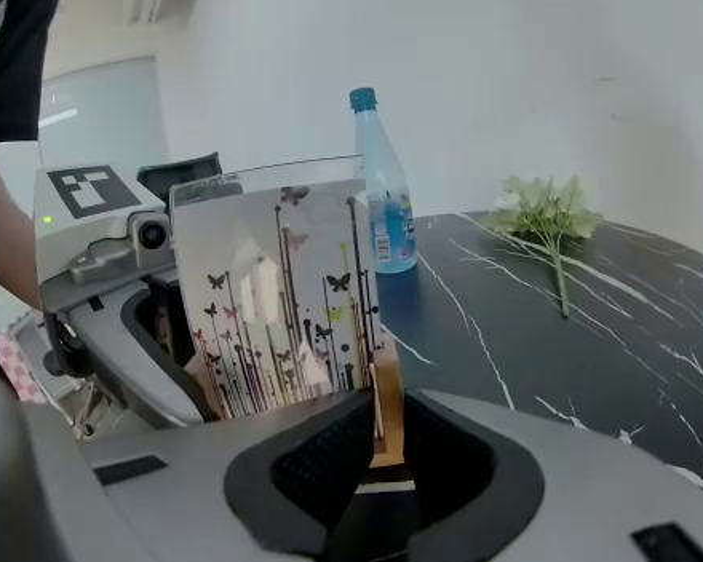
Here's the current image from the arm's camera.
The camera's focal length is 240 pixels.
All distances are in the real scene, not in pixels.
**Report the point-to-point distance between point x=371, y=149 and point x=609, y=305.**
29.9cm.

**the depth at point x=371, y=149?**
26.0cm.

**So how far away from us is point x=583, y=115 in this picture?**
27.2cm.

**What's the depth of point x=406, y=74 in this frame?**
48.8cm.

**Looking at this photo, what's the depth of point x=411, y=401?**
9.1cm.

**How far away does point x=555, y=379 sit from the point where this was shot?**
11.5cm.

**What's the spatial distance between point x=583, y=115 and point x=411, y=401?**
57.6cm.

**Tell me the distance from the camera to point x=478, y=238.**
35.6cm.

